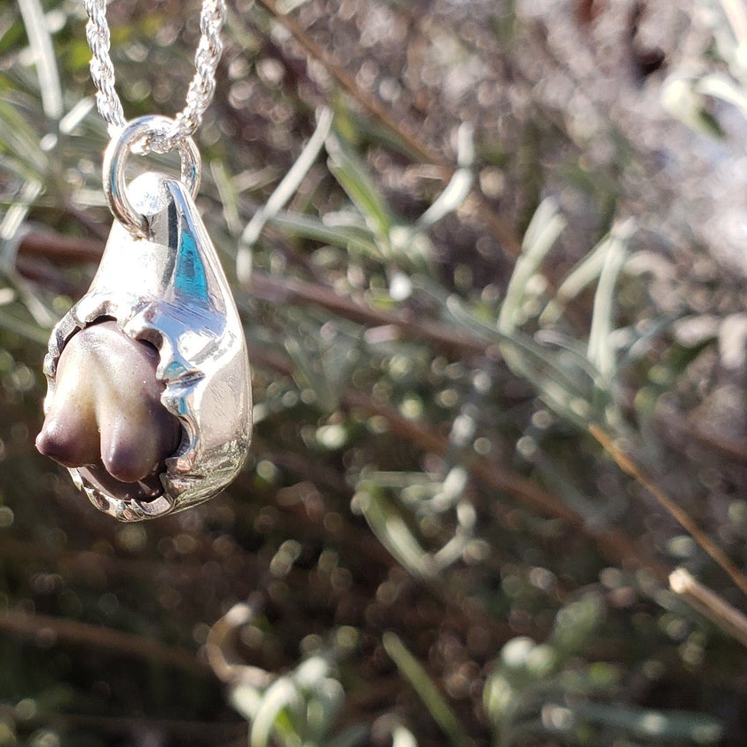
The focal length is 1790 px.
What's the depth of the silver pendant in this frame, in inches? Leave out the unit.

5.8

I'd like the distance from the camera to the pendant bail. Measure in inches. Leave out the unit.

6.2

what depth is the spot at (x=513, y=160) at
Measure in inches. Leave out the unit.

9.9

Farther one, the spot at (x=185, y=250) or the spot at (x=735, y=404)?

spot at (x=735, y=404)

